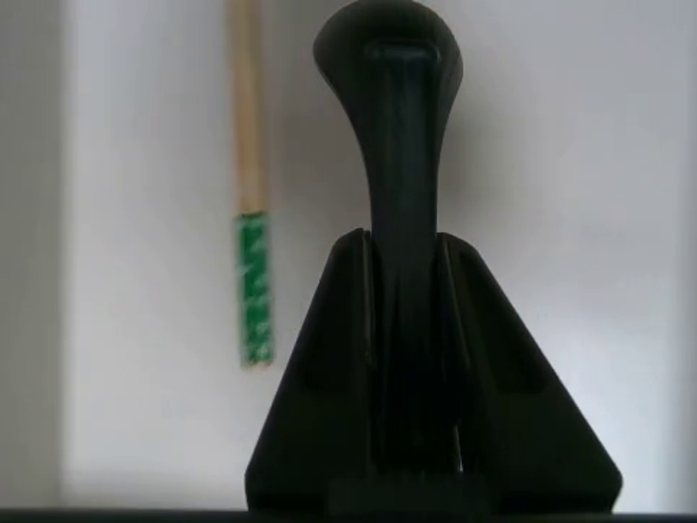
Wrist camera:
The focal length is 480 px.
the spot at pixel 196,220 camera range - 9.5 inches
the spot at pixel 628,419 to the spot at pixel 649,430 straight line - 0.5 inches
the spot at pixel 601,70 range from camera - 8.2 inches
